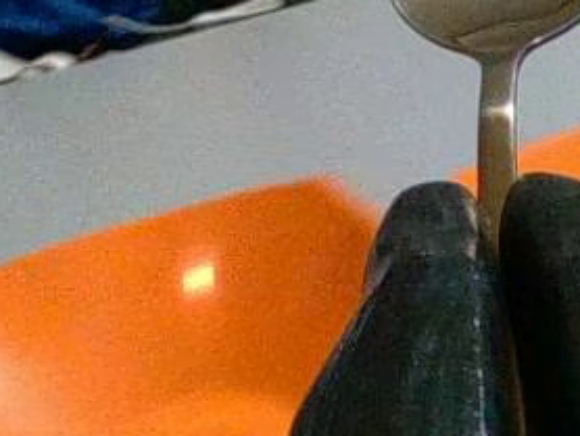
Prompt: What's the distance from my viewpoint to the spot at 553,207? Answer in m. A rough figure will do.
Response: 0.08

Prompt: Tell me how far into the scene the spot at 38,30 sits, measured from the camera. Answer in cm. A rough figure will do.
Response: 88

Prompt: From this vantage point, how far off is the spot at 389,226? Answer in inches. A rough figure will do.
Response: 4

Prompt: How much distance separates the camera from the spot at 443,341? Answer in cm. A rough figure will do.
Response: 7

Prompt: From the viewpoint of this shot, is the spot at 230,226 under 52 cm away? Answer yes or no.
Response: yes

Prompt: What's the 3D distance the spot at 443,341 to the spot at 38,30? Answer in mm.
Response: 877

